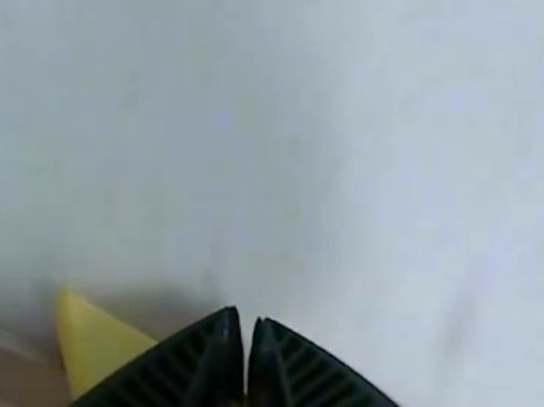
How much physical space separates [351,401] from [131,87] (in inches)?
3.31

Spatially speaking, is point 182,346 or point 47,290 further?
point 47,290

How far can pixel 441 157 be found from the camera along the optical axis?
151 millimetres

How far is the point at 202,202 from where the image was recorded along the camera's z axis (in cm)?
14.7

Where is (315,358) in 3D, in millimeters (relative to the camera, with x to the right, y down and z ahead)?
(8, 27, 113)

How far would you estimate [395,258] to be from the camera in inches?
5.97

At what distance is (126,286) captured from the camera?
0.483 ft

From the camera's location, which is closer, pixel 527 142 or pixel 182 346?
pixel 182 346

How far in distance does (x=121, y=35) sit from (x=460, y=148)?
8.0 centimetres

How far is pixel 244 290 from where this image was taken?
5.85 inches

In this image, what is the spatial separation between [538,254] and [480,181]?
0.073 ft

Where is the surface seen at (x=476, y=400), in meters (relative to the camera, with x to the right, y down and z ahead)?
(0.049, 0.047, 0.154)

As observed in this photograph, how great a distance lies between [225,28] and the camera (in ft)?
0.482

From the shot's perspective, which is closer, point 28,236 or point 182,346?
point 182,346

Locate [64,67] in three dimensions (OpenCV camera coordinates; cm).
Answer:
(-4.5, -3.0, 14.4)

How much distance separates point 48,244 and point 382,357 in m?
0.080

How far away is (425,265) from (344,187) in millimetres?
27

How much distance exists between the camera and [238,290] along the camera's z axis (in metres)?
0.149

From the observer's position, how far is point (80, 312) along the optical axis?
0.428 ft

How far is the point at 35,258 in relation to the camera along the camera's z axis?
146mm

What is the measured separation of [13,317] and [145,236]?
3.4cm
